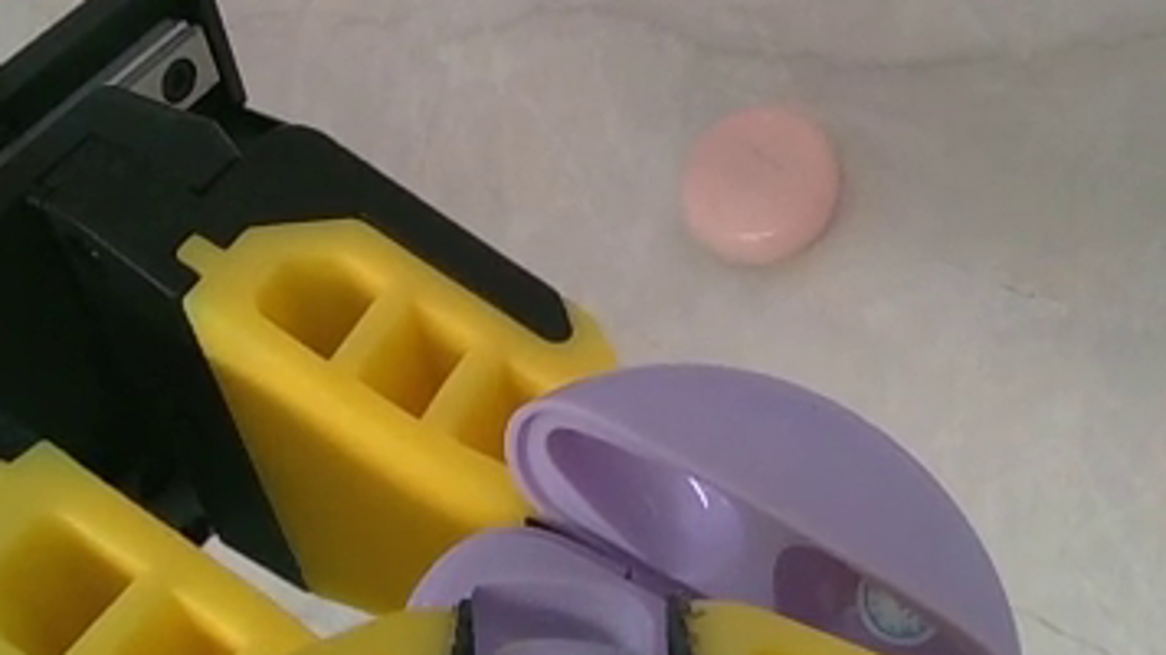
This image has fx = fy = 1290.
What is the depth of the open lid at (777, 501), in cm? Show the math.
Real span ≈ 4.2 cm
Opposite edges: (516, 415), (998, 574)
Apparent span = √((998 − 516)² + (574 − 415)²) = 508 px
Distance = focal length × real span ÷ apparent span = 1290 × 4.2 ÷ 508 = 10.7 cm
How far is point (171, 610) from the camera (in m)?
0.11
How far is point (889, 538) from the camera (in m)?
0.10
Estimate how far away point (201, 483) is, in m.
0.16
